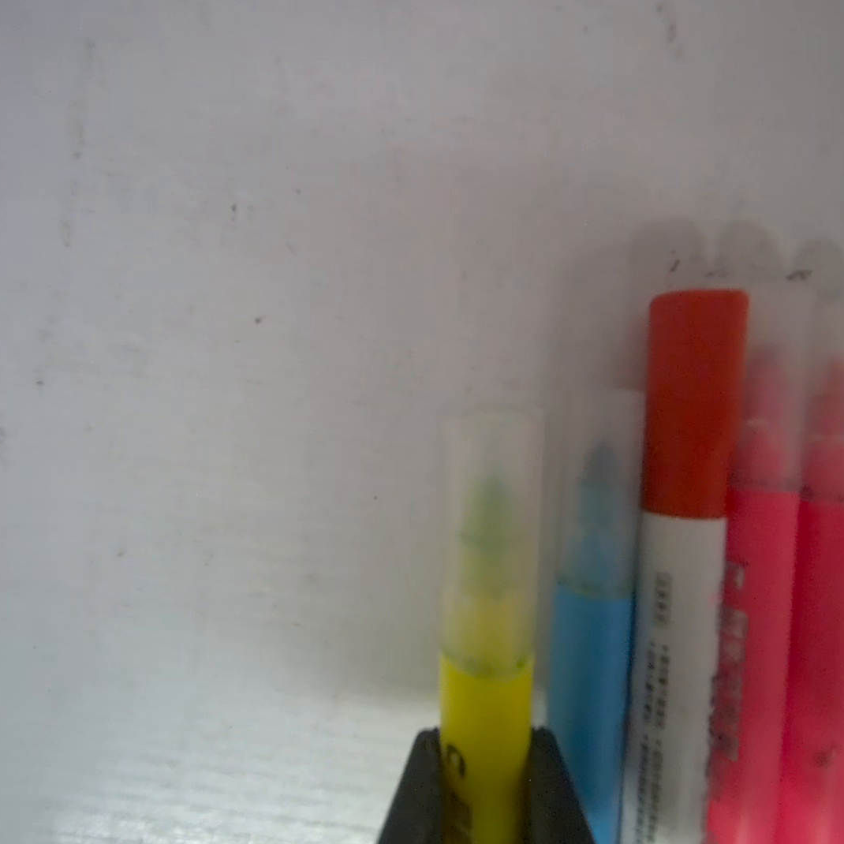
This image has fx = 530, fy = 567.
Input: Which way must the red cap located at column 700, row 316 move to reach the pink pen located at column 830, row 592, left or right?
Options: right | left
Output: right
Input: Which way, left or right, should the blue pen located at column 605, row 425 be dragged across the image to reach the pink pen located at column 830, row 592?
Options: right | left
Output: right
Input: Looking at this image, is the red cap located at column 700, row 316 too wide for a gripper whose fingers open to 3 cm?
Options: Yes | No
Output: No
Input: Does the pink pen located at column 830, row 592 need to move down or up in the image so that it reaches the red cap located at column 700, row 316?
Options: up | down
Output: up
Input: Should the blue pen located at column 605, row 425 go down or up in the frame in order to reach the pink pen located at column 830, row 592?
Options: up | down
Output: down
